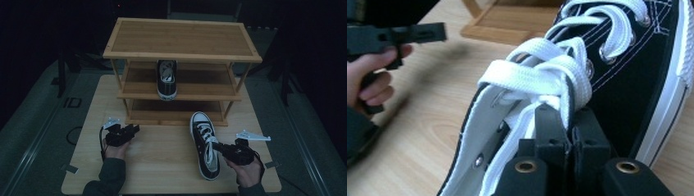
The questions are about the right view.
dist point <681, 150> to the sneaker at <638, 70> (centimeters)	10.1
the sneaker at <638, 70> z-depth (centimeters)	13.9
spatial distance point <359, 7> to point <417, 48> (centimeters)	16.9
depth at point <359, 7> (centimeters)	34.8
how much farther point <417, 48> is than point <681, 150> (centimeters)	31.8
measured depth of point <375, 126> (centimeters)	37.0
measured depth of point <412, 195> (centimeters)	29.2
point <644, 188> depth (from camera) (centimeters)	6.2
